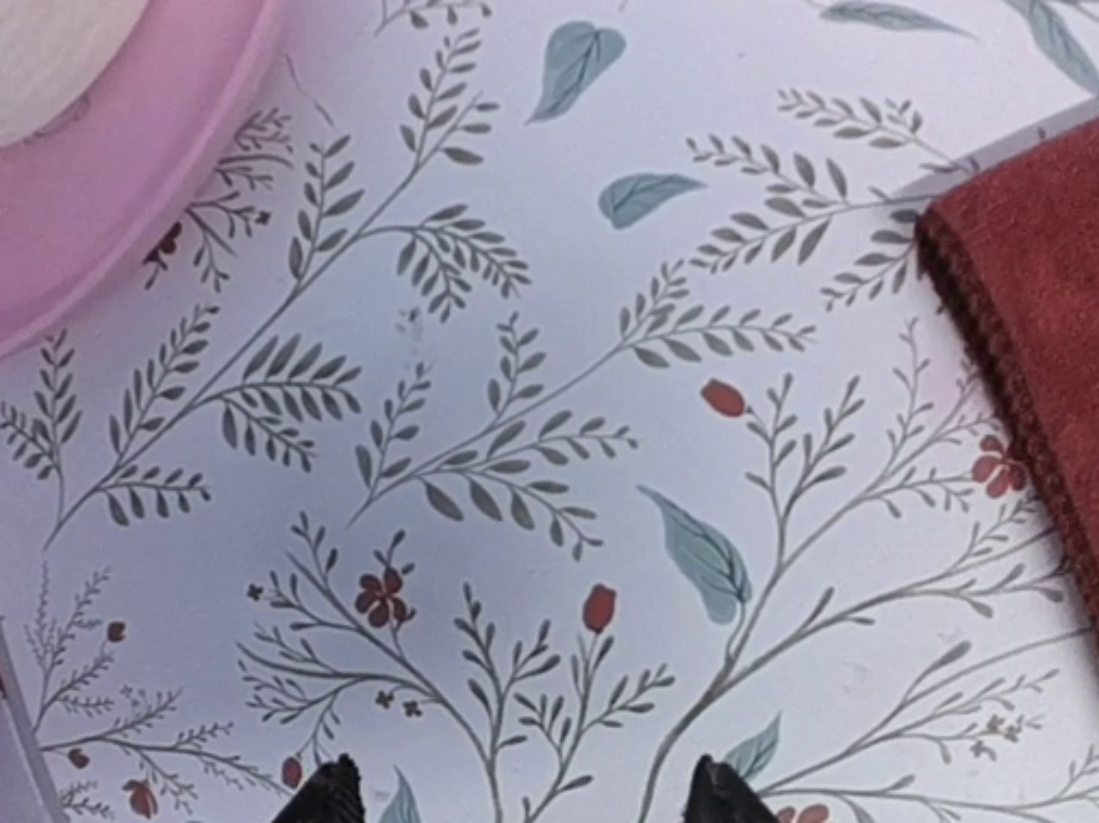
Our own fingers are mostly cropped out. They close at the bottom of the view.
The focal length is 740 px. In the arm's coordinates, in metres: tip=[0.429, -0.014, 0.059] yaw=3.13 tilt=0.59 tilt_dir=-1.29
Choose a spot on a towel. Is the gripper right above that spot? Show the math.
Towel: pixel (1074, 261)
Going straight down, the gripper lands at: (575, 700)
Offset right in the picture ~ 0.115 m
Offset up in the picture ~ 0.092 m
Picture right, in the arm's axes = (cos(yaw), sin(yaw)) = (cos(3.13), sin(3.13)) = (-1.000, 0.012)
Picture up, in the arm's axes = (-sin(yaw), cos(yaw)) = (-0.012, -1.000)
Move = offset right * picture right + offset up * picture up = 0.115 * (-1.000, 0.012) + 0.092 * (-0.012, -1.000) = (-0.116, -0.091) m
Target = tip + move = (0.429, -0.014) + (-0.116, -0.091) = (0.313, -0.105) m
Length of the move = sqrt((-0.116)**2 + (-0.091)**2) = 0.147 m
Lined up (within 0.02 m)? 0.147 >= 0.02, so no
